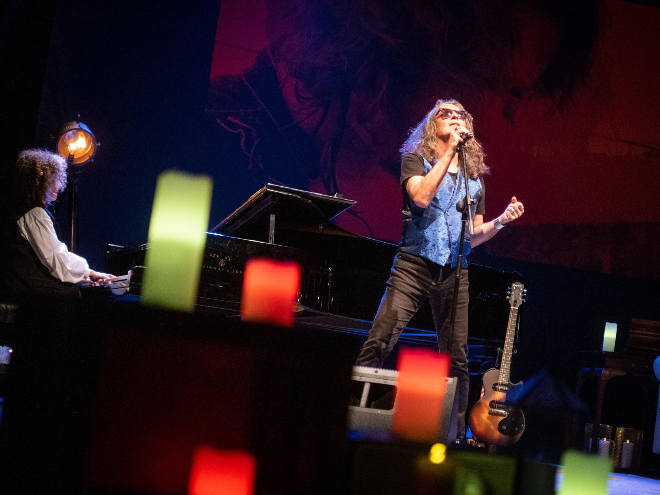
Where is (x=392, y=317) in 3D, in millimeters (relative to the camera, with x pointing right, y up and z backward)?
(261, -294, -2655)

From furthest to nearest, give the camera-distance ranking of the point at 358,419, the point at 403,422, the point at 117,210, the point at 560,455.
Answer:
1. the point at 117,210
2. the point at 358,419
3. the point at 403,422
4. the point at 560,455

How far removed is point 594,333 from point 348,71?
2.98m

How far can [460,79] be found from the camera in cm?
523

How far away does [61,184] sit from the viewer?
386cm

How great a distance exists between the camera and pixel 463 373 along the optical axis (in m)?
2.71

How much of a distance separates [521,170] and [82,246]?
11.6ft

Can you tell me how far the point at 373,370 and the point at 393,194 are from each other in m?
2.88

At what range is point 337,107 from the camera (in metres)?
5.05

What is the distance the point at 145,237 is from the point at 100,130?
85 cm

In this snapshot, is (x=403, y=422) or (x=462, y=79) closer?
(x=403, y=422)

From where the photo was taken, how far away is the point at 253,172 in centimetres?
496

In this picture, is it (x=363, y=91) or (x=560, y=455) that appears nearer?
(x=560, y=455)

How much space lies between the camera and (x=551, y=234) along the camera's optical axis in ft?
17.4

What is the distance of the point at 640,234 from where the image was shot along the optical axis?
539 centimetres

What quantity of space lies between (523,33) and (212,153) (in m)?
2.79

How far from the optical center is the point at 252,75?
16.3 feet

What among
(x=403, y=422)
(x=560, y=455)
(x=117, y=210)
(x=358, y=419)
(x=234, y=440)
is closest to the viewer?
(x=234, y=440)

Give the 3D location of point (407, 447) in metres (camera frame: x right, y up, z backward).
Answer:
(0.15, -0.38, -1.20)

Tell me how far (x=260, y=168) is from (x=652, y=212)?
3348mm

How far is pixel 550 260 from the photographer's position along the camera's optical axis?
528cm

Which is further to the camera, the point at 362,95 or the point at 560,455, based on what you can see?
the point at 362,95

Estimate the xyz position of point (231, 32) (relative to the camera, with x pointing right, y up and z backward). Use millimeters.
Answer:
(-763, 1667, -4944)
